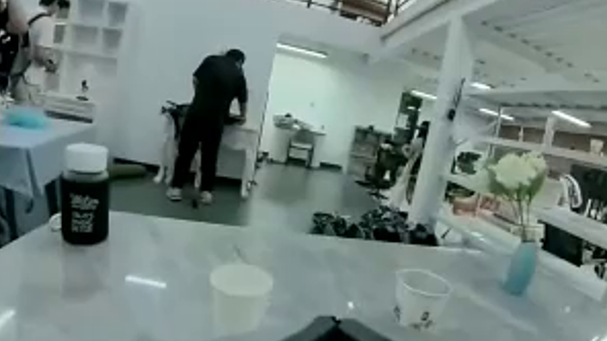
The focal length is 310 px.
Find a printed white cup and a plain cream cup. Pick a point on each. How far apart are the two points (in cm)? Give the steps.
Printed white cup: at (423, 298), depth ≈ 37.1 cm
Plain cream cup: at (238, 296), depth ≈ 31.3 cm
Gap in the image plane ≈ 21.8 cm
Depth gap = 37.1 - 31.3 = 5.8 cm
Straight-line distance = √(gap in the image plane² + depth gap²) = √(21.8² + 5.8²) = 22.6 cm
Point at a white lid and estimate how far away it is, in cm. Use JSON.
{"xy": [87, 159], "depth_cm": 41.8}
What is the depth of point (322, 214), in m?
2.86
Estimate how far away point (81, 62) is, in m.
2.78
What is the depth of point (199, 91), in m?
2.71
